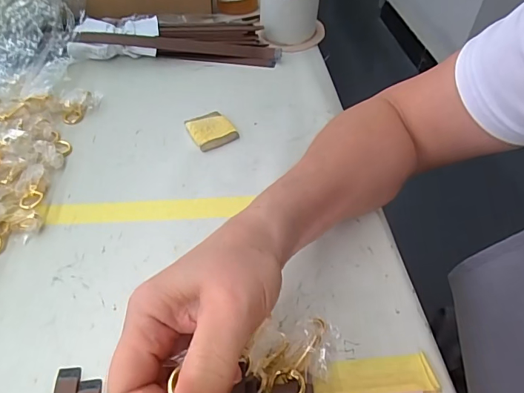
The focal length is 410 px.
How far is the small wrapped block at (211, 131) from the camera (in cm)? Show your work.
Edge pixels: (191, 138), (233, 123)
Real size ≈ 4.9 cm
Size in the image = √((233 - 191)² + (138 - 123)²) = 45 px
Depth = focal length × real size / size in the image = 410 × 4.9 / 45 = 44.6 cm
